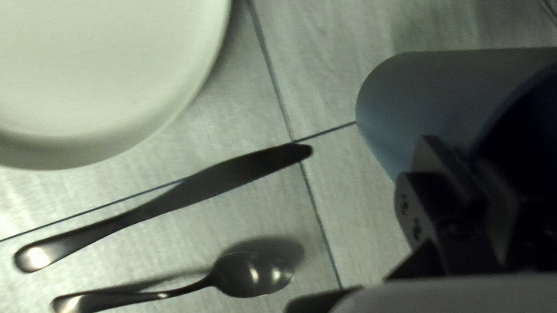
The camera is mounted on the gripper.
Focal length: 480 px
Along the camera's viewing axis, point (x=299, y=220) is 15 in out.
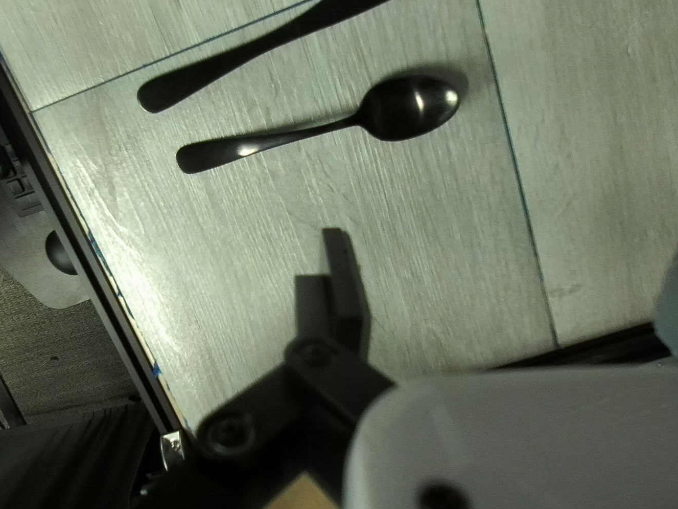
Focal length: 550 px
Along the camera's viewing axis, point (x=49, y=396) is 59 in out.
